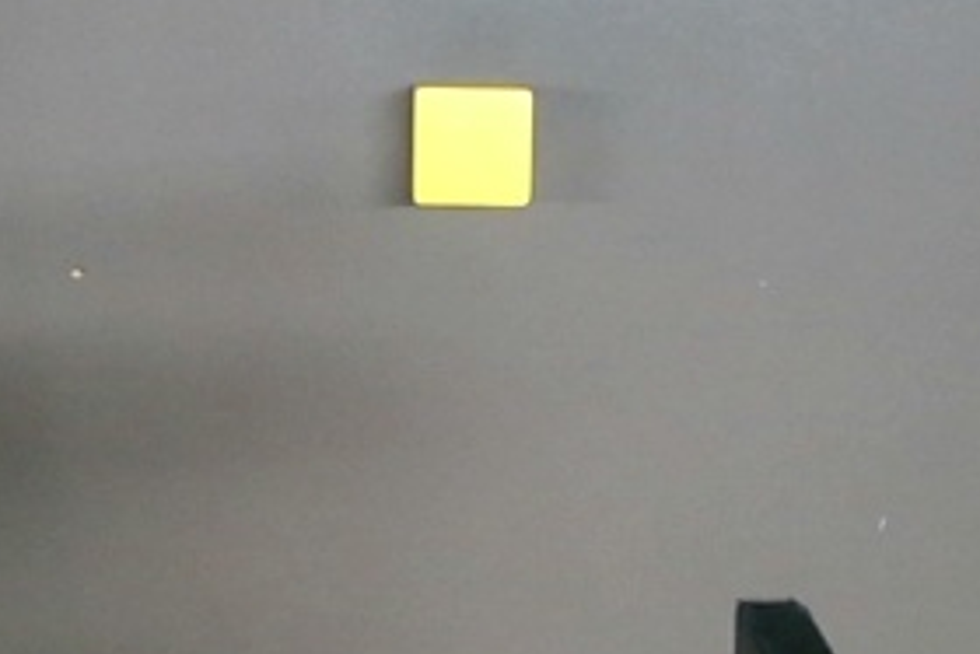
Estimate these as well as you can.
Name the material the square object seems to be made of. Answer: Possibly smooth plastic or painted wood.
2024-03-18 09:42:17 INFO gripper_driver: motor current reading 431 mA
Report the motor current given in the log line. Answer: The motor current reading is 431 mA.
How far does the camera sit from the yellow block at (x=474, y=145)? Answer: About 0.565 meters.
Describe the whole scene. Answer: A yellow square block sits on a plain grey surface, near the top of the view. A few tiny pale specks are scattered around, and a dark piece, likely part of the gripper, pokes in at the bottom right. The rest of the surface is empty.
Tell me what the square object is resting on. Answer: The square object is resting on a plain grey surface.
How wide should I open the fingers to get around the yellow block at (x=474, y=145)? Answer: About 0.054 meters.
